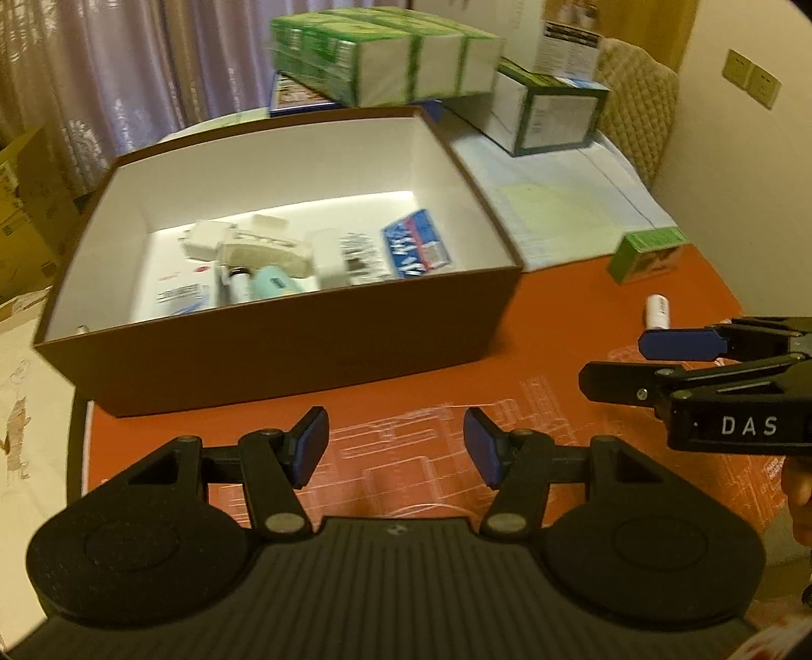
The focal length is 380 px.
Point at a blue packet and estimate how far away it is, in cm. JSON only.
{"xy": [416, 243], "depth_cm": 33.7}
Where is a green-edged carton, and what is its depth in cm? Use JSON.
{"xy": [548, 114], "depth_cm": 47.8}
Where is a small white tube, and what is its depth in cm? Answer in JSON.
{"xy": [657, 310], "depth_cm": 33.2}
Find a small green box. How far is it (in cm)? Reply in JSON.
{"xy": [647, 252], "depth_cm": 34.7}
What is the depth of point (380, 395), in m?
0.298
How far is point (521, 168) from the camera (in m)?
0.506
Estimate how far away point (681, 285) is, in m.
0.393
